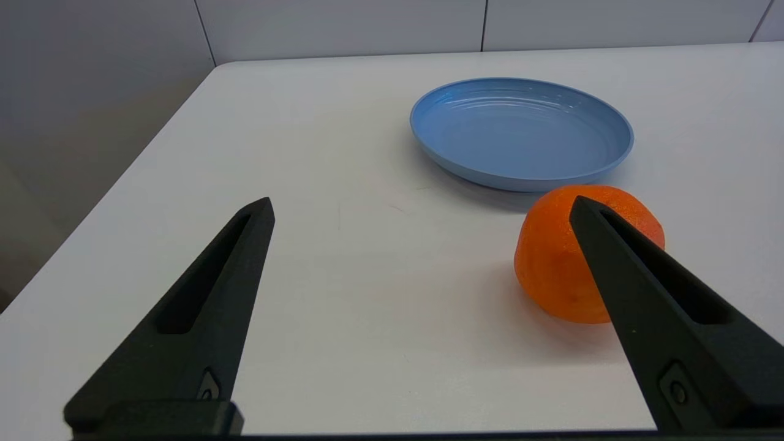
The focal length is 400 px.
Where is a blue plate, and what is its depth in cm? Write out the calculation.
Pixel: (616, 157)
Opposite edges: (411, 130), (633, 140)
Size in the image = √((633 - 411)² + (140 - 130)²) = 222 px
Actual size ≈ 19.2 cm
Distance from the camera = focal length · actual size / size in the image = 400 · 19.2 / 222 = 34.6 cm
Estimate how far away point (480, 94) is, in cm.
43.6
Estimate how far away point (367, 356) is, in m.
0.223
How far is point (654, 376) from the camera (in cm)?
8.2
